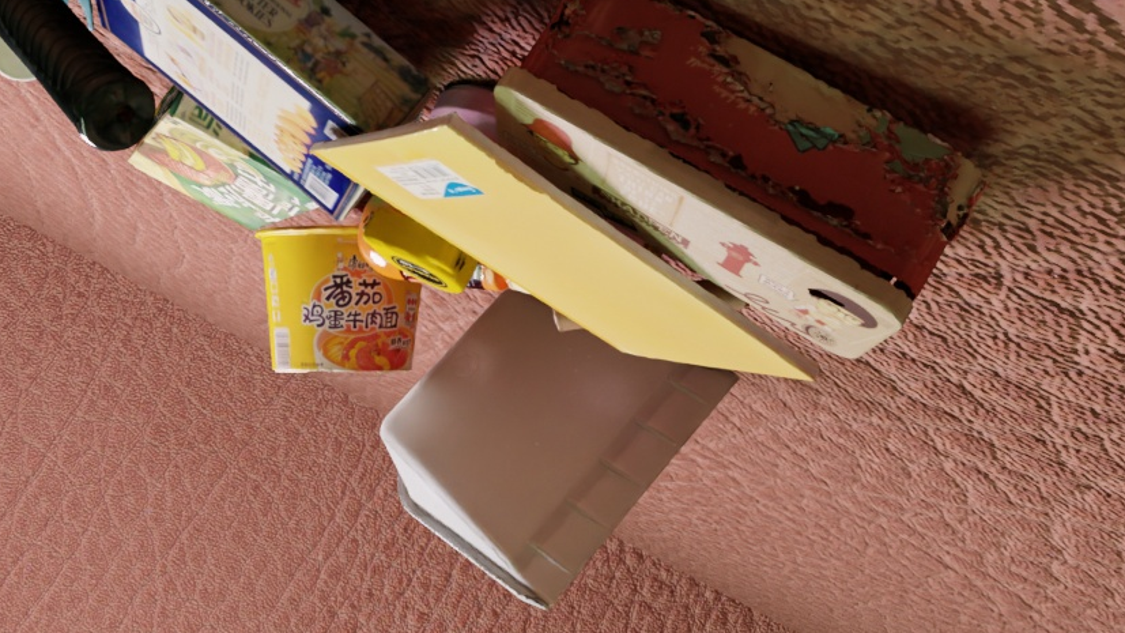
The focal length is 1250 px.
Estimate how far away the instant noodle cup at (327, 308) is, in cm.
96.8
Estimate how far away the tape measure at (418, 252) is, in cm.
69.3
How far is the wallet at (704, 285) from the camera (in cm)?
70.3
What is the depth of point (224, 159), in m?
0.838
